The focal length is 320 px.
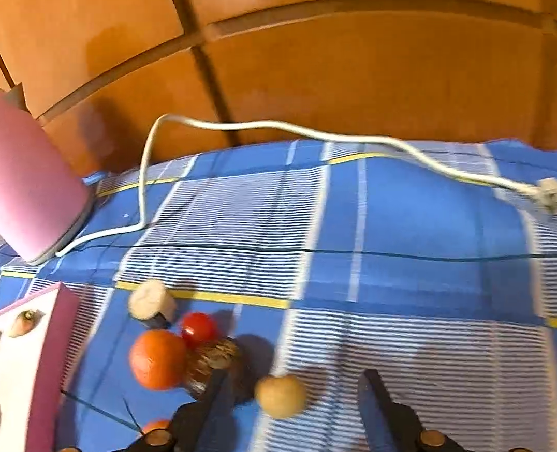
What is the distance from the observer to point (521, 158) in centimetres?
27.1

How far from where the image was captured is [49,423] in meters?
0.162

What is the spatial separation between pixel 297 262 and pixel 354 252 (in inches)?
1.68

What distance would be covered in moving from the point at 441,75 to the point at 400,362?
0.292m

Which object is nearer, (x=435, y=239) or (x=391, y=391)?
(x=391, y=391)

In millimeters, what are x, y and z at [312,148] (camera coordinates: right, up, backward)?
(35, 83, -329)

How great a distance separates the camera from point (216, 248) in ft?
0.865

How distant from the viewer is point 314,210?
0.270m

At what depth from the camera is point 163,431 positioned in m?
0.068

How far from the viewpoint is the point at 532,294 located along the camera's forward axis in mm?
162

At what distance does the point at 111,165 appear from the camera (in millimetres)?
485

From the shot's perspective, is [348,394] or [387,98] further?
[387,98]

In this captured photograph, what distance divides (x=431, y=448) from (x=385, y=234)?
0.611ft

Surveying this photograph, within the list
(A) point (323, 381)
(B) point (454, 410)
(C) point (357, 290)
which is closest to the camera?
(B) point (454, 410)

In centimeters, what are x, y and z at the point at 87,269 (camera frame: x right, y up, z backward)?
(-20.6, -3.7, -29.7)

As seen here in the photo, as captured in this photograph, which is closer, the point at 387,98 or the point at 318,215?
the point at 318,215

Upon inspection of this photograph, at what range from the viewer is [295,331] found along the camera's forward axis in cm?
19.2

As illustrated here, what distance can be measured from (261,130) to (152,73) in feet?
0.545

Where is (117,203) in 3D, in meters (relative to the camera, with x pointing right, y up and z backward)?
(-0.211, 0.038, -0.382)

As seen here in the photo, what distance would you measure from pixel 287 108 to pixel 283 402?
1.047 ft

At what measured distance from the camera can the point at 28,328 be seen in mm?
252

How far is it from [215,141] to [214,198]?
13.1 cm

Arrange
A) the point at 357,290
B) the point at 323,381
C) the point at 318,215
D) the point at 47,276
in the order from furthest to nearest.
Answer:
the point at 47,276
the point at 318,215
the point at 357,290
the point at 323,381
